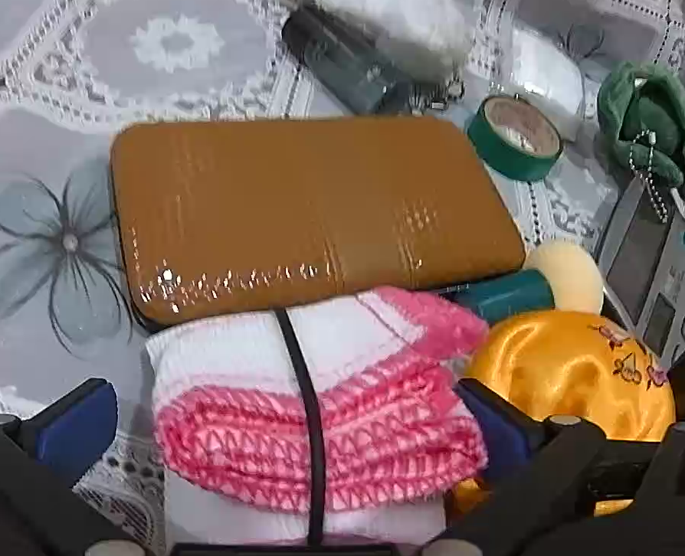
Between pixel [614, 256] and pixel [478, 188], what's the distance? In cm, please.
around 6.5cm
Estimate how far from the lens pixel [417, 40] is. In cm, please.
around 24.5cm
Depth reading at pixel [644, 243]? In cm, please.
around 23.6cm
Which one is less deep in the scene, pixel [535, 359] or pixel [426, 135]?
pixel [535, 359]
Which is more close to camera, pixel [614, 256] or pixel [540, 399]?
pixel [540, 399]
